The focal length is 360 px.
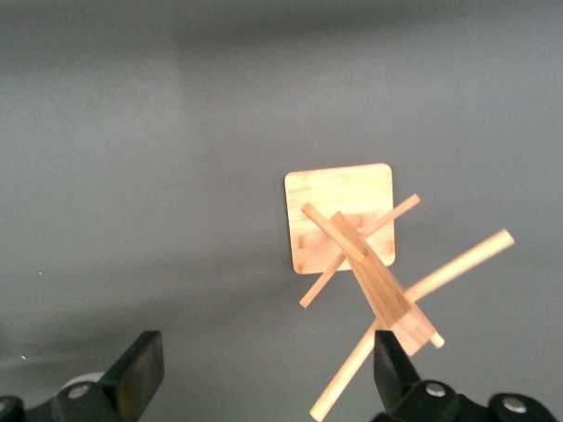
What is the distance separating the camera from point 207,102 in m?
0.534

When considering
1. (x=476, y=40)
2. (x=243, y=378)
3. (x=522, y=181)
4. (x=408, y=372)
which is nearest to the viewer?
(x=408, y=372)

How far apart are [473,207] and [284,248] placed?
30.4 cm

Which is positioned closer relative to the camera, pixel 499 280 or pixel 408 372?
pixel 408 372

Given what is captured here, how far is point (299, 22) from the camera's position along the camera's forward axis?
51.3 centimetres

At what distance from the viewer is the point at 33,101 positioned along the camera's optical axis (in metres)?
0.535

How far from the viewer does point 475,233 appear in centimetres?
56.8

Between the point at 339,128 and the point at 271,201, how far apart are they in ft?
0.496

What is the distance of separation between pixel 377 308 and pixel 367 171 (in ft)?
1.044

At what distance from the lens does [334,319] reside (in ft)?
1.953

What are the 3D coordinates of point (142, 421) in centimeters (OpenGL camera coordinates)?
(-24.7, -37.4, -63.2)

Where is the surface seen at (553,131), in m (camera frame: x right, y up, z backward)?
(0.411, 0.120, -0.538)

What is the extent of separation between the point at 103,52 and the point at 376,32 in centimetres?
39.3

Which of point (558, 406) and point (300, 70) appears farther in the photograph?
point (558, 406)

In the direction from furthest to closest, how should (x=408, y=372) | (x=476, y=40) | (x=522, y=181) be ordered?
(x=522, y=181) → (x=476, y=40) → (x=408, y=372)

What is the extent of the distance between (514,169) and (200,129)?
1.586 feet

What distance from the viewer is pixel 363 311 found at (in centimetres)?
59.3

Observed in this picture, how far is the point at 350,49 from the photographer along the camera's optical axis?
51.9 centimetres

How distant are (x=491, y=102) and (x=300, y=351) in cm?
49.4

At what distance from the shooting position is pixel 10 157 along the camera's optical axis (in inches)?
21.68

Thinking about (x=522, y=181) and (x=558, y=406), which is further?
(x=558, y=406)

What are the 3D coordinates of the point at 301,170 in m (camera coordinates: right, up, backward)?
(0.031, 0.061, -0.551)

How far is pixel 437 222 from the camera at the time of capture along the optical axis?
1.854ft
